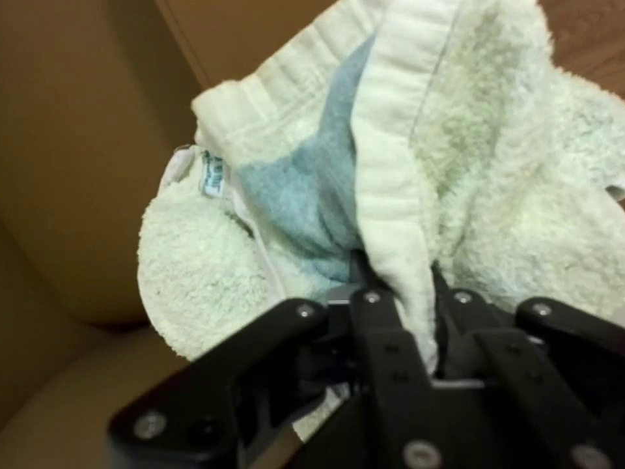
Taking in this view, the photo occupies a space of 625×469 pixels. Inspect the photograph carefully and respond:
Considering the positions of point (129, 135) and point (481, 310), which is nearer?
point (481, 310)

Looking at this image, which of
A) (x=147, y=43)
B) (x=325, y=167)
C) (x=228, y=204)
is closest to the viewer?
(x=325, y=167)

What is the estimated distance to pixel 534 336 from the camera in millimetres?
119

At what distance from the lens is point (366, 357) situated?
0.10 metres

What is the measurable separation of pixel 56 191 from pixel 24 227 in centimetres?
10.4

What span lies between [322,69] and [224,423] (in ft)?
0.36

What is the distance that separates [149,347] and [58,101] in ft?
1.08

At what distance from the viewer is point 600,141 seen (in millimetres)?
144

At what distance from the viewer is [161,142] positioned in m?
0.48

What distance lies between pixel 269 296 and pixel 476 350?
75 millimetres

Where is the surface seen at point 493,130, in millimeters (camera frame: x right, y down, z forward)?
(52, -30, 137)

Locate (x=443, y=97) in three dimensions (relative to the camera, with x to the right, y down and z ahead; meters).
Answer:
(0.037, -0.039, 0.135)

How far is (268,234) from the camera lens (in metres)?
0.16

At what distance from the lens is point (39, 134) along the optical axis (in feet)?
1.76

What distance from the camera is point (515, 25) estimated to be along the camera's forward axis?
0.13 meters

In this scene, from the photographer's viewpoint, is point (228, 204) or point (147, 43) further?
point (147, 43)

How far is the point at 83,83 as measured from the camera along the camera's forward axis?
483 millimetres
